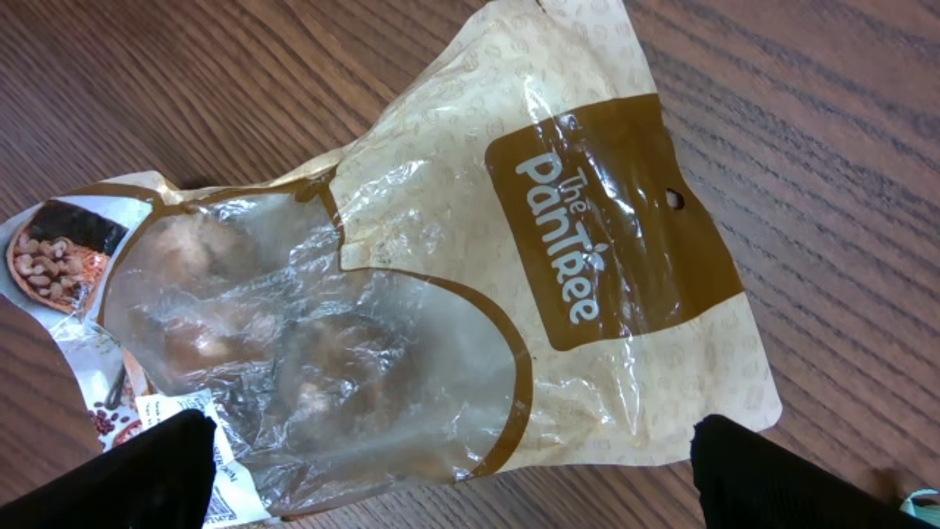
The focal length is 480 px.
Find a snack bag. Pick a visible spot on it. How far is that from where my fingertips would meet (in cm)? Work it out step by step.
Where the fingertips would meet: pixel (464, 437), depth ≈ 9.5 cm
Snack bag: pixel (445, 310), depth ≈ 14.2 cm
Ahead = object depth - fingertip depth = 14.2 - 9.5 = 4.7 cm
Right of the fingertips ≈ -0.6 cm
Down from the fingertips ≈ -2.1 cm
Total distance = √(ahead² + right² + down²) = √(4.7² + (-0.6)² + (-2.1)²) = 5.2 cm
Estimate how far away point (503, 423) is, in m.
0.153
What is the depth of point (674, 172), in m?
0.151
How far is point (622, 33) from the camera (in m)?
0.152
